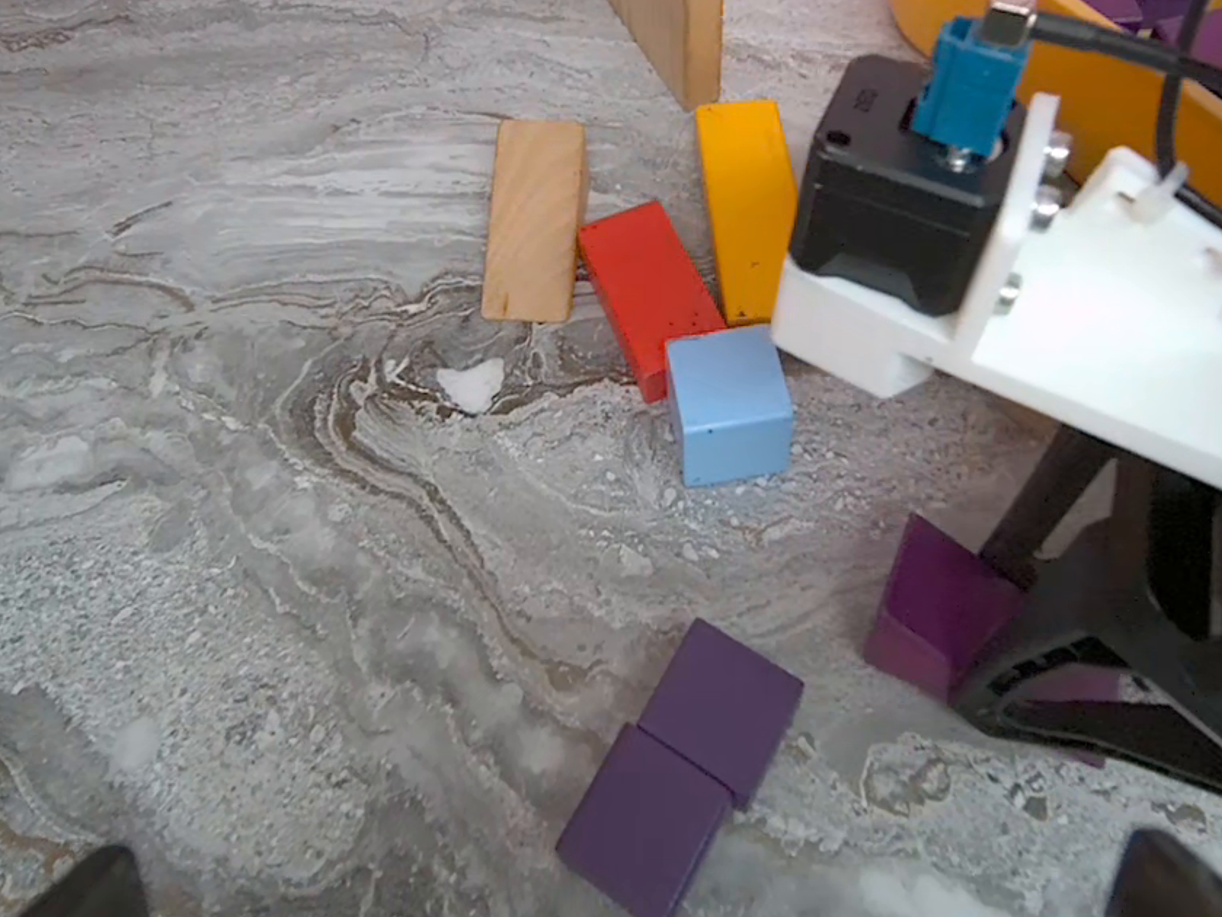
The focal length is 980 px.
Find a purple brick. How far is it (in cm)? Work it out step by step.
Position in the image: (725, 696)
Endpoints: (662, 679), (778, 744)
Apparent span = sqrt((778 - 662)^2 + (744 - 679)^2) = 133 px
Actual span ≈ 3.0 cm
Distance from the camera = focal length * actual span / apparent span = 980 * 3.0 / 133 = 22.1 cm
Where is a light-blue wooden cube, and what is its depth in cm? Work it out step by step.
Position in the image: (735, 418)
Endpoints: (718, 333), (744, 477)
Apparent span = sqrt((744 - 718)^2 + (477 - 333)^2) = 146 px
Actual span ≈ 3.8 cm
Distance from the camera = focal length * actual span / apparent span = 980 * 3.8 / 146 = 25.5 cm
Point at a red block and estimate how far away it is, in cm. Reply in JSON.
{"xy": [648, 284], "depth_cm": 30.6}
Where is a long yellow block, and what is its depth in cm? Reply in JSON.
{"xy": [745, 144], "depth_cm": 33.8}
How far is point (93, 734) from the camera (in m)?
0.25
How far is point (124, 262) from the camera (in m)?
0.34
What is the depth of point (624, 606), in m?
0.26
